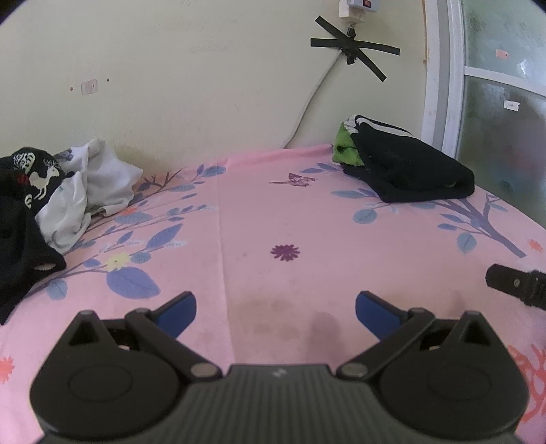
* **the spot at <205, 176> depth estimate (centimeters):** 44
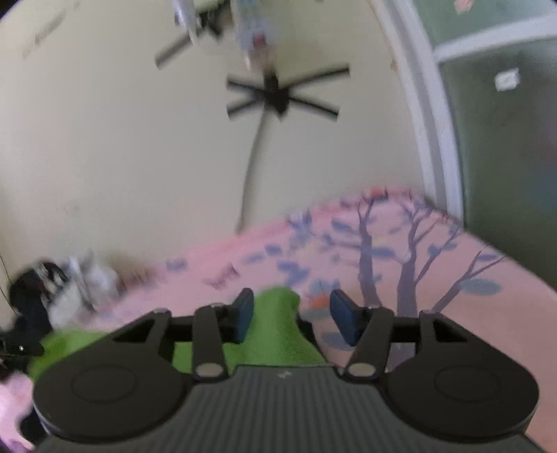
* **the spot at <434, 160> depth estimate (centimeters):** 41
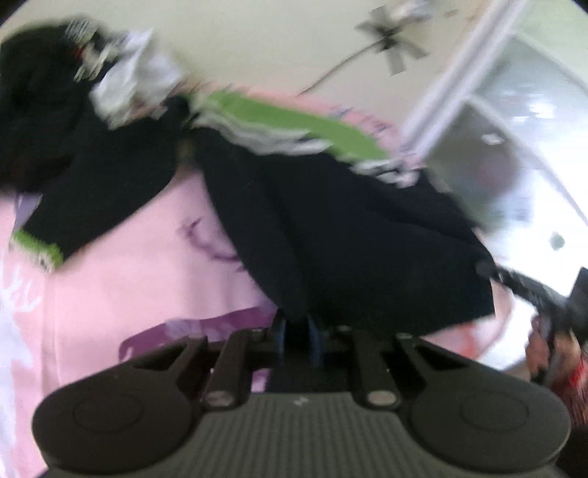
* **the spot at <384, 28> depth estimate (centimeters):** 45
